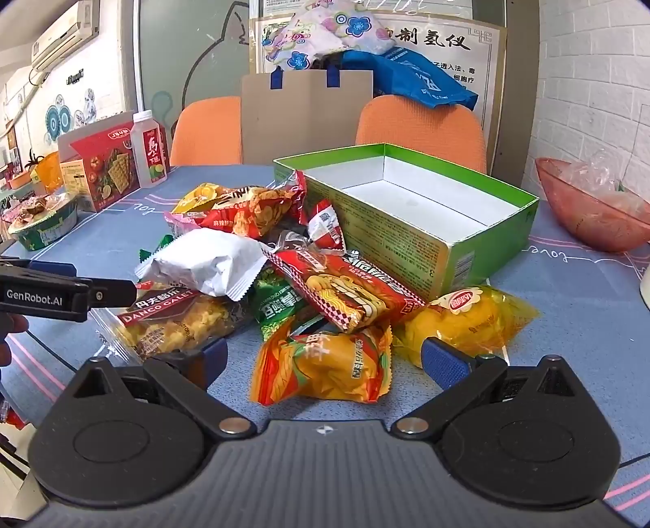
Point to a red noodle packet.

[345, 288]

Where in the image do you see a yellow packet, and how far from the camera (in centimeters)?

[471, 317], 18 cm

Where in the image do you see a white packet, and how far from the camera (in centimeters)?

[207, 260], 19 cm

The spot at pixel [582, 287] vs the orange packet at pixel [325, 362], which is nearer the lens?

The orange packet at pixel [325, 362]

